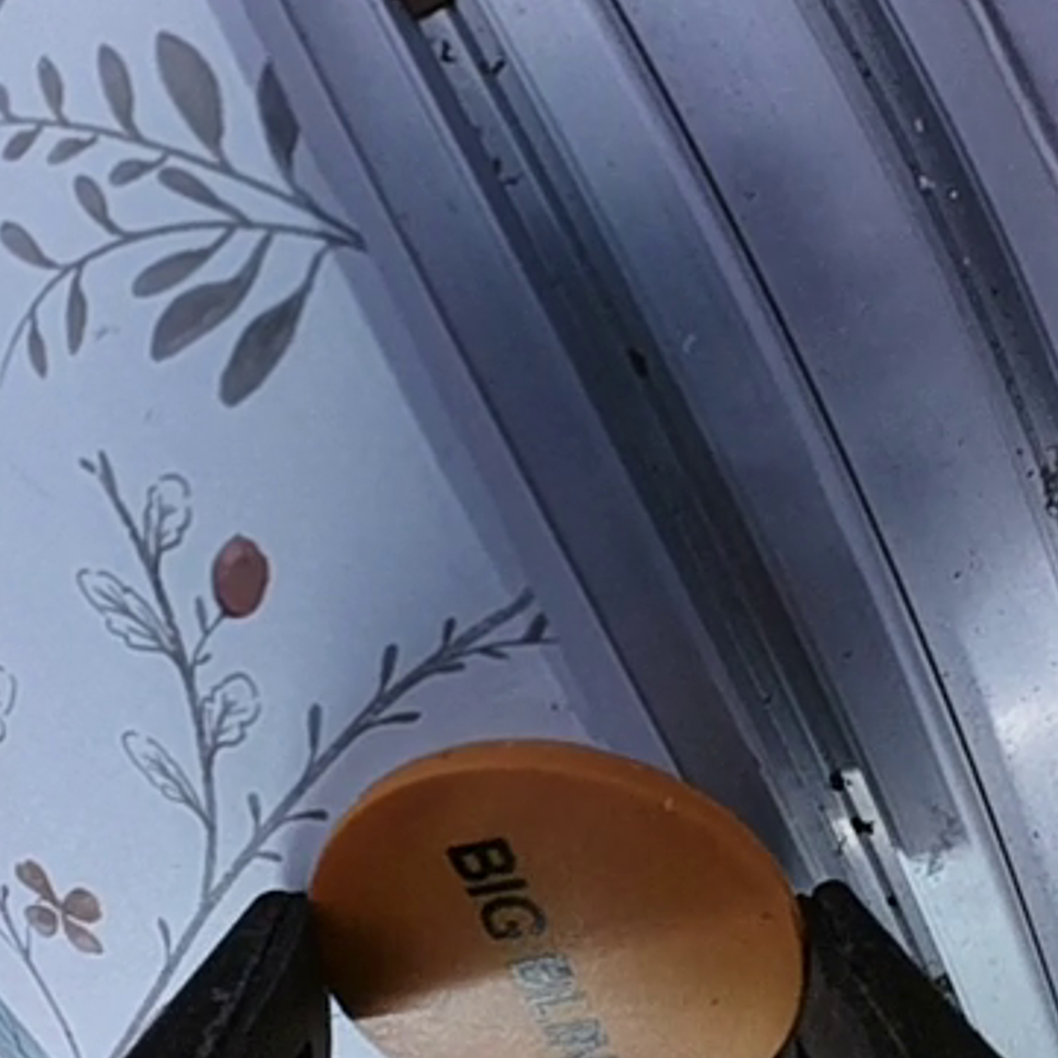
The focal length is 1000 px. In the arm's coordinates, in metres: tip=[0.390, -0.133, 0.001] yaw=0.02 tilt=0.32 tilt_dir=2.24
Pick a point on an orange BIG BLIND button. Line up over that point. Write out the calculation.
Orange BIG BLIND button: at (558, 930)
Going straight down, the gripper lands at: (554, 936)
Offset right in the image ≈ 0.002 m
Offset up in the image ≈ 0.009 m
Image right, in the arm's axes = (cos(yaw), sin(yaw)) = (cos(0.02), sin(0.02)) = (1.000, 0.020)
Image up, in the arm's axes = (-sin(yaw), cos(yaw)) = (-0.020, 1.000)
Move = offset right * image right + offset up * image up = 0.002 * (1.000, 0.020) + 0.009 * (-0.020, 1.000) = (0.002, 0.009) m
Goal = tip + move = (0.390, -0.133) + (0.002, 0.009) = (0.392, -0.124) m
Length of the move = sqrt(0.002^2 + 0.009^2) = 0.009 m
Lined up already (within 0.02 m)? 0.009 < 0.02, so yes
